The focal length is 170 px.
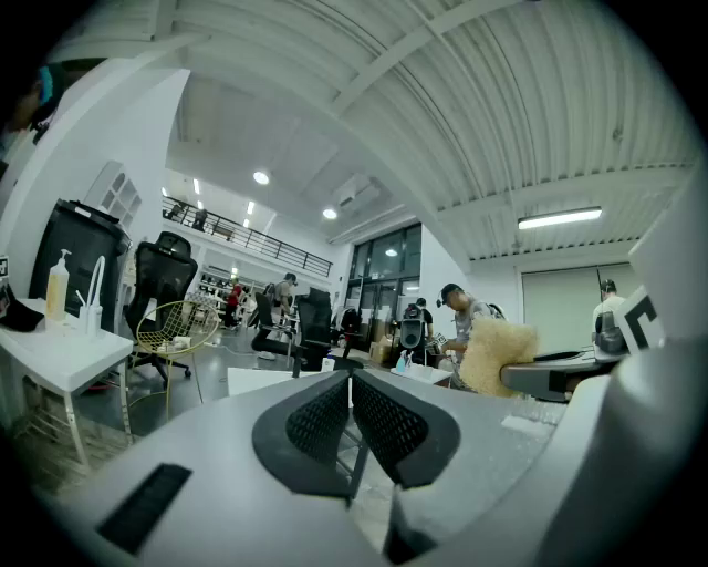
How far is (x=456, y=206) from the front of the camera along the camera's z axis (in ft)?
6.42

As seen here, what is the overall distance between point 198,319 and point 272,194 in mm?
4782

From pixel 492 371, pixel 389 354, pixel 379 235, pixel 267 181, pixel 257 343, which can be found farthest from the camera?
pixel 379 235

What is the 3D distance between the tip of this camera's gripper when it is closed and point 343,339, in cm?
541.5

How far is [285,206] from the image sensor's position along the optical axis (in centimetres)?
576.8

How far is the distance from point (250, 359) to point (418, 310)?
2707 millimetres

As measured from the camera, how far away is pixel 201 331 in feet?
8.81

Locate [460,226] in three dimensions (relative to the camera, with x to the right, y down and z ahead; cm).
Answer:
(173.6, -98.2, 230.6)

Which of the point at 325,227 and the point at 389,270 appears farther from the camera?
the point at 325,227

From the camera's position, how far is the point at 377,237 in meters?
6.20

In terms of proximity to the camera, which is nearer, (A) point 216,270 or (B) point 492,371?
(B) point 492,371

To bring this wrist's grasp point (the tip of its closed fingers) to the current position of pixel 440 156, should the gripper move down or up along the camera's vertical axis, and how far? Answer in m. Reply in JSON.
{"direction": "up", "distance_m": 1.419}

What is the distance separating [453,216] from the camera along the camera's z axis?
201.1cm

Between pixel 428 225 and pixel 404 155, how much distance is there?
1050 mm

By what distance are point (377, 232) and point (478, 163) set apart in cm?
457.5

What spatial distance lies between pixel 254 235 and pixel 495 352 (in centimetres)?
673.9

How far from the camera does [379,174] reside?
1.52m

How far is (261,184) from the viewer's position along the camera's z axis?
4.90 m

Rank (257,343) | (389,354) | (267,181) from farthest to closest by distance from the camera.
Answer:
(267,181) > (389,354) > (257,343)

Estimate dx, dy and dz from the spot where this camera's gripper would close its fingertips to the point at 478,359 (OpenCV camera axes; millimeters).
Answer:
(142, 31, 52)

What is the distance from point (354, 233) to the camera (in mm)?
6421

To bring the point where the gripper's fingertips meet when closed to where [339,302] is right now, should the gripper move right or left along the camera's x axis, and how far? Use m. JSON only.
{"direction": "left", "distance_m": 0.491}

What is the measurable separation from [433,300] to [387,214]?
10.245ft

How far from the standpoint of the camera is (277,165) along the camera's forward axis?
14.269ft

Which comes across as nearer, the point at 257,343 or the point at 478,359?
the point at 478,359

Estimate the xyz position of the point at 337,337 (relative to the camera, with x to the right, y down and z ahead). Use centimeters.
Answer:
(-46.0, 164.2, 542.6)

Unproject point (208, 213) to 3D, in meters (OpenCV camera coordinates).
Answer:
(-4.916, -2.573, 4.423)
